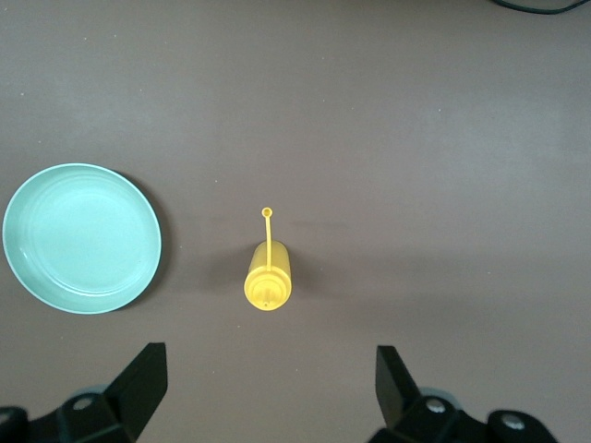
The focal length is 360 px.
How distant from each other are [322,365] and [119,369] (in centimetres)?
29.3

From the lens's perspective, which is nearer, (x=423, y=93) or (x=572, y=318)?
(x=423, y=93)

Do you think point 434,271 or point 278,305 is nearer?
point 278,305

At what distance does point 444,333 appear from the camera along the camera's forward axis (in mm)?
525

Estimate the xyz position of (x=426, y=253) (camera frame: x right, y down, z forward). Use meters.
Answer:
(0.183, 0.043, 0.507)

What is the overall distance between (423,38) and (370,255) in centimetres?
29.9

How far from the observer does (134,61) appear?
17.90 inches

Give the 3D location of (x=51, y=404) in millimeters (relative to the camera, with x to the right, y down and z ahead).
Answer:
(-356, 263, 511)

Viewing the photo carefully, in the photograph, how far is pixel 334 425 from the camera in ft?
1.764

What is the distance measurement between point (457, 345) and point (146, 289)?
459 mm

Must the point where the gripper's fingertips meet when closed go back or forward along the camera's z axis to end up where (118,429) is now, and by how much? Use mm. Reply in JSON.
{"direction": "back", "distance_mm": 75}

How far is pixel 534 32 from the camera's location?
47.4 centimetres

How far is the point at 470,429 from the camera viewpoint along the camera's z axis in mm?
100

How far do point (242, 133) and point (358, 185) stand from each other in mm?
171

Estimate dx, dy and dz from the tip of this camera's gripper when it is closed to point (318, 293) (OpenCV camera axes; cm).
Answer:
(4.0, 4.0, 34.4)

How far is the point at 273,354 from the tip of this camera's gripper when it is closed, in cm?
37.9

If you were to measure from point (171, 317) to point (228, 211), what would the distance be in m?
0.173

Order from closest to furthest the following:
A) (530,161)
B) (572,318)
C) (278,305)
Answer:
(278,305) < (530,161) < (572,318)

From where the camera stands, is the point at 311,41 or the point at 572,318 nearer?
the point at 311,41

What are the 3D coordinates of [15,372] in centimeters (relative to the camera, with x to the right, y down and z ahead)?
(-40.0, 21.2, 50.2)

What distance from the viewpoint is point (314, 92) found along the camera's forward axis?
47.1cm

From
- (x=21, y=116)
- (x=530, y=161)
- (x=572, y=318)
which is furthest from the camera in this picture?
(x=572, y=318)

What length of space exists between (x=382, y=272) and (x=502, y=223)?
18.6 cm

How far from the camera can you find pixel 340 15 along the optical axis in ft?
1.507

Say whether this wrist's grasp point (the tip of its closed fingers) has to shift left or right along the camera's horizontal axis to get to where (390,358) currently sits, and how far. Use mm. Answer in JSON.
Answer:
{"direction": "right", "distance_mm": 45}

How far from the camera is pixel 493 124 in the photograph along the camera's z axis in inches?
19.23

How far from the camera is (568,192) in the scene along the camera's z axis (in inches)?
19.97
